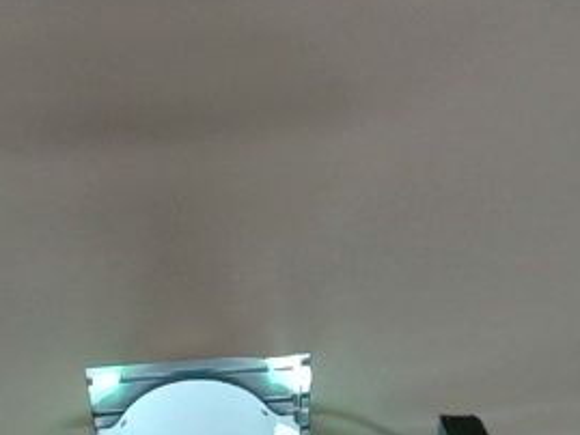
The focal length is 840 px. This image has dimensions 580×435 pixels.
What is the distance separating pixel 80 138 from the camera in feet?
2.000

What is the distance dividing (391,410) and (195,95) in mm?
363

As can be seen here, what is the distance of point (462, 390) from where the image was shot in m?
0.791

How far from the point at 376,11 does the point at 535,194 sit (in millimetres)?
212

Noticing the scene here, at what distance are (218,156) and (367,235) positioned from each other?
14.3cm

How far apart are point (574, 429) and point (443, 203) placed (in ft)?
0.989

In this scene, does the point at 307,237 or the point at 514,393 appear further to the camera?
the point at 514,393

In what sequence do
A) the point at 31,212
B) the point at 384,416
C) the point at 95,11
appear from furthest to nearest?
the point at 384,416 → the point at 31,212 → the point at 95,11

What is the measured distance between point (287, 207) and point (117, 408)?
0.812 ft

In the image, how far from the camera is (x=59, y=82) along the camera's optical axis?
0.584m

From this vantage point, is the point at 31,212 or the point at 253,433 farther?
the point at 253,433

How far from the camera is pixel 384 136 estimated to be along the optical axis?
640mm

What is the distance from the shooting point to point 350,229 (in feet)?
2.237

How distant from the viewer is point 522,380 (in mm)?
793

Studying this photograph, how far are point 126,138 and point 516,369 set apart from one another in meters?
0.416

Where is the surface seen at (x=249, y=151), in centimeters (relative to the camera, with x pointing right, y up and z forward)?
(-3.2, 5.1, 63.3)

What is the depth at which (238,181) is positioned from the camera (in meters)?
0.645

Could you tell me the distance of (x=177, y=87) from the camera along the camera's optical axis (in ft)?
1.960

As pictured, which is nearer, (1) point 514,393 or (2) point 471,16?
(2) point 471,16

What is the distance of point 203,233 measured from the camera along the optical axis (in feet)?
2.189

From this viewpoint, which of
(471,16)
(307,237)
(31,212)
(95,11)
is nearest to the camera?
(95,11)

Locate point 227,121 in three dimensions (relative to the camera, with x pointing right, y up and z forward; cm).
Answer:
(-4.7, 7.2, 61.7)

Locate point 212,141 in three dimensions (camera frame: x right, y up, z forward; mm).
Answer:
(-59, 58, 624)
